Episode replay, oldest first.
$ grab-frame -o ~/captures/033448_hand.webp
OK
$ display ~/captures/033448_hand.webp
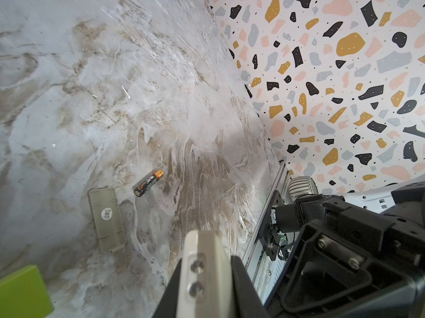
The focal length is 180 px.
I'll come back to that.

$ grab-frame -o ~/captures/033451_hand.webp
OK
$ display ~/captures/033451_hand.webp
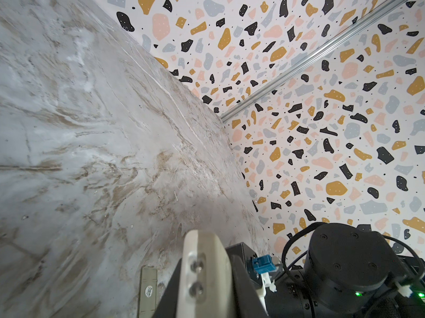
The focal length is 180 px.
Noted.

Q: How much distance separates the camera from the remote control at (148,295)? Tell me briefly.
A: It's roughly 202 millimetres from the lens.
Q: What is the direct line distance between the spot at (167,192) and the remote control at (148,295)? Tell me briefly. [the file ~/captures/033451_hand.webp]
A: It's about 145 millimetres.
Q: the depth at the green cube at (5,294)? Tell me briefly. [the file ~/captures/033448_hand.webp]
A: Roughly 93 millimetres from the viewpoint.
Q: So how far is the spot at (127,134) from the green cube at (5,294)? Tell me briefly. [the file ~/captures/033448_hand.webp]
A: 159 millimetres or so.
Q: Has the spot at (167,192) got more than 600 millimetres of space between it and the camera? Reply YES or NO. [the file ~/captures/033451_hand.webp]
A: NO
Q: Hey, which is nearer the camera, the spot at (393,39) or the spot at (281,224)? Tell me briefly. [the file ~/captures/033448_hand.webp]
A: The spot at (281,224), it seems.
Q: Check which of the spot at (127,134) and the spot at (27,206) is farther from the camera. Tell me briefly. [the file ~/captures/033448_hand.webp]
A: The spot at (127,134) is the more distant one.
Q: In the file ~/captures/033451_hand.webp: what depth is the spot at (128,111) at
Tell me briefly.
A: It's 318 millimetres away.
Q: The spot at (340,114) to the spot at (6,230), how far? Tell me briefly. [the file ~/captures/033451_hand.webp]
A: It comes to 918 millimetres.
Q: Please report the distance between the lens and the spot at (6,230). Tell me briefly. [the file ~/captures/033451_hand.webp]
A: Roughly 132 millimetres from the viewpoint.
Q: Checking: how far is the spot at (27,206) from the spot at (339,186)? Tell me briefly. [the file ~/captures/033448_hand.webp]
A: I get 823 millimetres.
